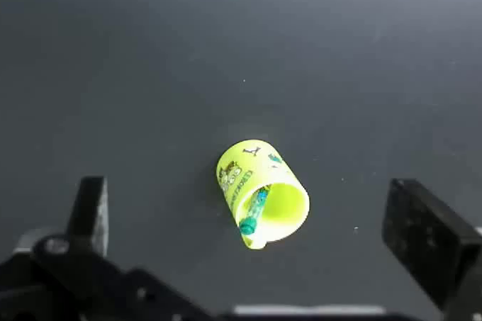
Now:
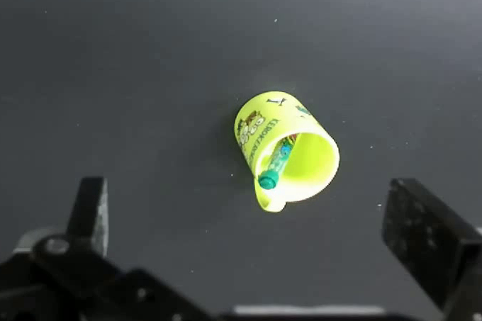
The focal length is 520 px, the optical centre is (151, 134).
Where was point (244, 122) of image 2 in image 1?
[224, 171]
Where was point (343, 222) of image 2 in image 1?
[324, 246]
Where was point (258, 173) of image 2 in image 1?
[238, 220]
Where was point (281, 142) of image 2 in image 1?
[256, 192]
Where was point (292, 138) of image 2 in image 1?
[266, 187]
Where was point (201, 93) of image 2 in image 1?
[183, 147]
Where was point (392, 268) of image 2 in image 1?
[373, 281]
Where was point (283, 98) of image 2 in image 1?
[258, 147]
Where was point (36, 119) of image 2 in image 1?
[37, 182]
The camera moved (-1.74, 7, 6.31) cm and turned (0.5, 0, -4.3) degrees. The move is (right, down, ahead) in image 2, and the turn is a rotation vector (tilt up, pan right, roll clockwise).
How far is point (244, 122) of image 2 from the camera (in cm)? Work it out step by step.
In image 1: (224, 171)
Lens distortion: small
Corrected for the turn = (224, 171) rotated by (-0.5, 0, 4.3) degrees = (221, 181)
Shift in y = 181 − 122 = 59 px
Pixels from centre = 181 − 134 = 47 px
Depth = (focal length × move down − pixels from centre × move ahead) ÷ shift = (520 × 7 − 47 × 6.31) ÷ 59 = (3640 − 296.57) ÷ 59 = 3343.43 ÷ 59 = 56.7 cm
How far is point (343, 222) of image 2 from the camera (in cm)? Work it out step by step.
In image 1: (324, 246)
Lens distortion: small
Corrected for the turn = (324, 246) rotated by (-0.5, 0, 4.3) degrees = (315, 263)
Shift in y = 263 − 222 = 41 px
Pixels from centre = 263 − 134 = 129 px
Depth = (focal length × move down − pixels from centre × move ahead) ÷ shift = (520 × 7 − 129 × 6.31) ÷ 41 = (3640 − 813.99) ÷ 41 = 2826.01 ÷ 41 = 68.9 cm
